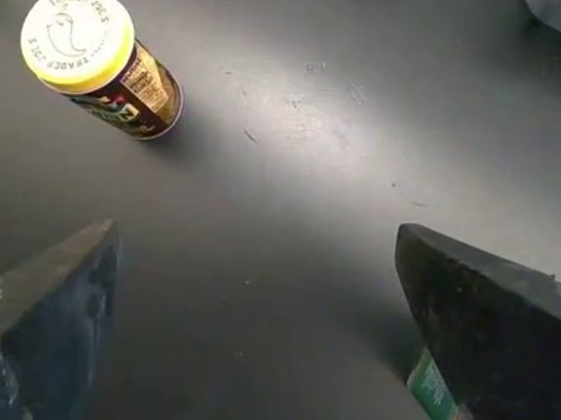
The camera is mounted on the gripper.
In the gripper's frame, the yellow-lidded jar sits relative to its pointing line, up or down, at 0.02 metres up.
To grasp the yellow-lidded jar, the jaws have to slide left.
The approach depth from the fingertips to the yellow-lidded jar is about 0.12 metres.
